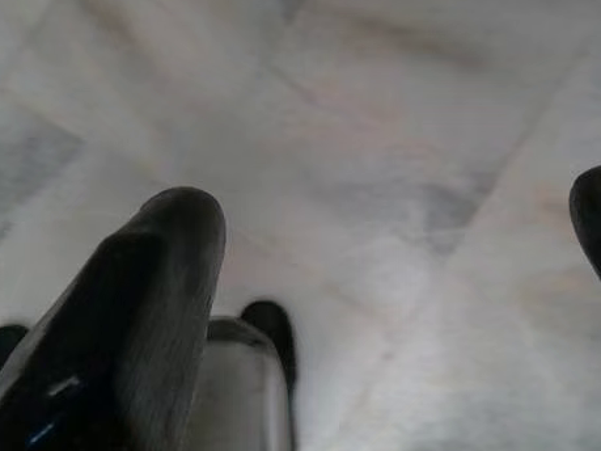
need distance the surface at [466, 370] to the pale tiled floor near [352, 97]
Round it. -> 35 centimetres.
What's the depth to the pale tiled floor near [352, 97]? Round it. -> 63 centimetres.
distance from camera to the surface at [472, 386]? Round it. -> 61 centimetres.
Check whether the distance from the camera to the surface at [197, 148] is below 34 centimetres. True or false? -> False.
is the surface at [512, 260] further away than 40 centimetres from cam
True or false? -> True.
the camera and the surface at [36, 85] less than 100 centimetres apart? True or false? -> True.
90 centimetres — is the surface at [466, 370] closer than that to the camera? True or false? -> True.
How far from the camera would you say the surface at [127, 47] is? Round it. -> 66 centimetres.
